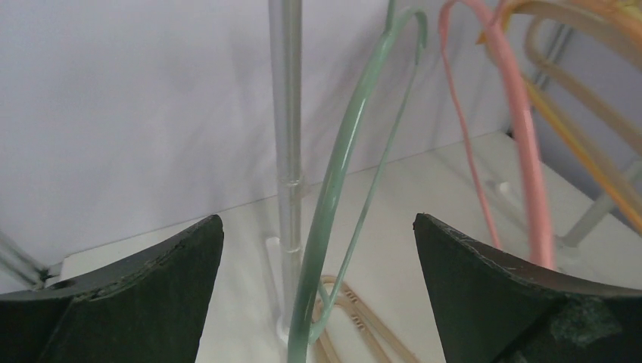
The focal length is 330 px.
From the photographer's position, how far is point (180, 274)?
0.336 ft

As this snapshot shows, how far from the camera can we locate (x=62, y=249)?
25.12 inches

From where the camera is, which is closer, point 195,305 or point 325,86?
point 195,305

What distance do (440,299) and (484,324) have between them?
33 millimetres

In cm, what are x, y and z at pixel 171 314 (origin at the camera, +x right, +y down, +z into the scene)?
(-4.5, 3.9, 9.7)

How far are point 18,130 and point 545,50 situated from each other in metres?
1.042

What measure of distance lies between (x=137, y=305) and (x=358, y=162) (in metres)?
0.722

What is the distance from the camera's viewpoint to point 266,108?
59.9 centimetres

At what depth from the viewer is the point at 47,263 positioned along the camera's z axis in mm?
646

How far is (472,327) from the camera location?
93 millimetres

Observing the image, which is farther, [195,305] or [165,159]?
[165,159]

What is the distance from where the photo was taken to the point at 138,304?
0.080 metres

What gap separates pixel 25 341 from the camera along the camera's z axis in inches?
2.10

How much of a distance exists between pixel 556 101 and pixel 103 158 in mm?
995

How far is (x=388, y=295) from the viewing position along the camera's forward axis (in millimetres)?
579

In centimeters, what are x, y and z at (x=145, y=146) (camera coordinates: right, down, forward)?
(-30.7, -6.3, 56.1)

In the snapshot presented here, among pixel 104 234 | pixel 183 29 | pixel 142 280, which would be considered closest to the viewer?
pixel 142 280
